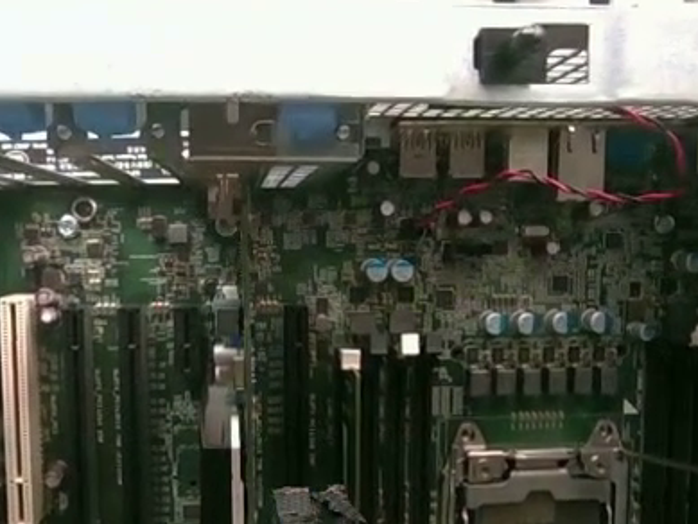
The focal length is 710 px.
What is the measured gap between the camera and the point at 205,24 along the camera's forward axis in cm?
11.4

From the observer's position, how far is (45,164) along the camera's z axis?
0.592ft

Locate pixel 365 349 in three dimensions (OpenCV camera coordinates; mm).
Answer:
(6, 33, 266)

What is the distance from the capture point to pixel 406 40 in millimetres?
119

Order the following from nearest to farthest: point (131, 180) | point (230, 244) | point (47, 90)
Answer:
point (47, 90), point (131, 180), point (230, 244)

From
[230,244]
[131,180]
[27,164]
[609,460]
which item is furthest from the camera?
[609,460]

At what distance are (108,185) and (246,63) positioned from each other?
158mm

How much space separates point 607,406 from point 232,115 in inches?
8.13

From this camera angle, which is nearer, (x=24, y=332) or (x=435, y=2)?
(x=435, y=2)

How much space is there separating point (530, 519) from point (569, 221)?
4.66 inches

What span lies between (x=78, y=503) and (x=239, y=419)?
96mm

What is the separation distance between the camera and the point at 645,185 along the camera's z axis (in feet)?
0.944

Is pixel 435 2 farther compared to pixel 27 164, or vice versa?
pixel 27 164

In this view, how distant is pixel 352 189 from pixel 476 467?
11.7 centimetres

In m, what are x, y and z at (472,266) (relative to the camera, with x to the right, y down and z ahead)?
(0.047, 0.002, 0.278)

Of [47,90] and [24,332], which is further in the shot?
[24,332]

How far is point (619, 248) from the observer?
0.942 ft

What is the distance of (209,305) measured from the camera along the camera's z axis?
0.263 metres

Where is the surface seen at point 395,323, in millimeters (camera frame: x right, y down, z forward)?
(17, 23, 269)

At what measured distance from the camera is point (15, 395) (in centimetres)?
24.2

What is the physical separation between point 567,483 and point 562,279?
81 mm

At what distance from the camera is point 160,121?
0.153 m

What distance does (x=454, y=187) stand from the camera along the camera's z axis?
0.273m
